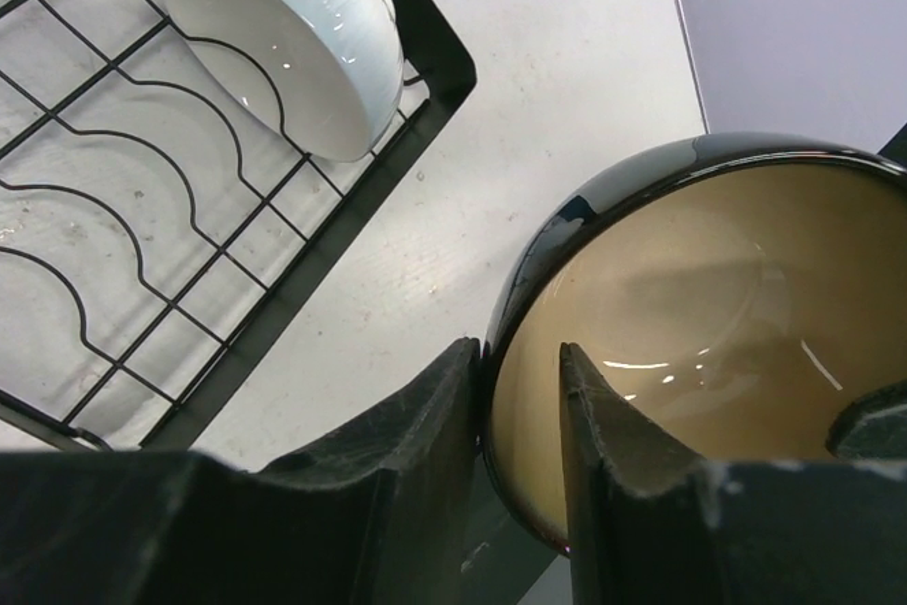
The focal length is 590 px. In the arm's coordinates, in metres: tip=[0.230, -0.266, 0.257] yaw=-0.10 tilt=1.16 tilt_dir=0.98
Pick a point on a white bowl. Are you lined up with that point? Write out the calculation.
White bowl: at (294, 3)
Where the gripper would land if it went straight down: (519, 351)
Error right in the picture ≈ -0.010 m
Error up in the picture ≈ 0.131 m
Picture right, in the arm's axes = (cos(yaw), sin(yaw)) = (cos(-0.10), sin(-0.10)) = (0.995, -0.100)
Picture up, in the arm's axes = (-sin(yaw), cos(yaw)) = (0.100, 0.995)
Move = error right × picture right + error up × picture up = -0.010 × (0.995, -0.100) + 0.131 × (0.100, 0.995) = (0.003, 0.131) m
New position = tip + move = (0.230, -0.266) + (0.003, 0.131) = (0.233, -0.135) m
Distance to move = √(0.003² + 0.131²) = 0.131 m
Lined up (within 0.02 m)? 0.131 ≥ 0.02, so no
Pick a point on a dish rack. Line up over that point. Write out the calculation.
Dish rack: at (162, 227)
Where the gripper would land if it went straight down: (519, 351)
Error right in the picture ≈ -0.021 m
Error up in the picture ≈ 0.053 m
Picture right, in the arm's axes = (cos(yaw), sin(yaw)) = (cos(-0.10), sin(-0.10)) = (0.995, -0.100)
Picture up, in the arm's axes = (-sin(yaw), cos(yaw)) = (0.100, 0.995)
Move = error right × picture right + error up × picture up = -0.021 × (0.995, -0.100) + 0.053 × (0.100, 0.995) = (-0.016, 0.055) m
New position = tip + move = (0.230, -0.266) + (-0.016, 0.055) = (0.214, -0.211) m
Distance to move = √((-0.016)² + 0.055²) = 0.057 m
Lined up before the move (within 0.02 m)? 0.057 ≥ 0.02, so no
